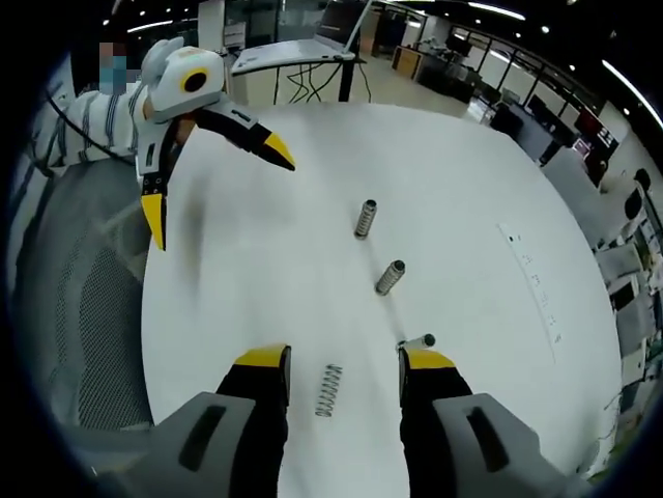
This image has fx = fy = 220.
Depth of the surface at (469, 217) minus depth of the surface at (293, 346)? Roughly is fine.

The surface at (469, 217) sits 127 mm further back.

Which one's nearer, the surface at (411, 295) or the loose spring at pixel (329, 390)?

Pretty sure it's the loose spring at pixel (329, 390).

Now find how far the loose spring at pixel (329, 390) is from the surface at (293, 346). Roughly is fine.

About 56 mm apart.

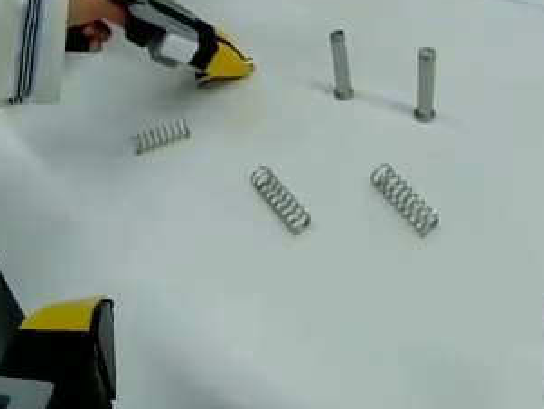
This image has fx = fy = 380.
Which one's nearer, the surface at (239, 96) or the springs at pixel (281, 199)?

Pretty sure it's the springs at pixel (281, 199).

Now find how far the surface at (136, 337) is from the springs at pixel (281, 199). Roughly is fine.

About 128 mm apart.

